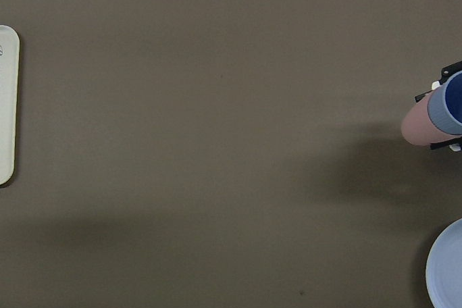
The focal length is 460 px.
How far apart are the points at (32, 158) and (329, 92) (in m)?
0.570
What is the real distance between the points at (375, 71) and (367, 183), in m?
0.218
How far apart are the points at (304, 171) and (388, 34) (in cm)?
31.4
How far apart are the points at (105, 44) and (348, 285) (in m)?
0.641
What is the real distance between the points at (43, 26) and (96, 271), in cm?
47.9
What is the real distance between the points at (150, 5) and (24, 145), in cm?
35.7
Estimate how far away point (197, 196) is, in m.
0.853
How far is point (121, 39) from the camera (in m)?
0.886
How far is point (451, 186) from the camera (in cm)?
85.1
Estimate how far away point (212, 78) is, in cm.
88.2
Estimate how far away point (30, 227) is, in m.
0.843
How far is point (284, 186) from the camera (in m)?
0.853
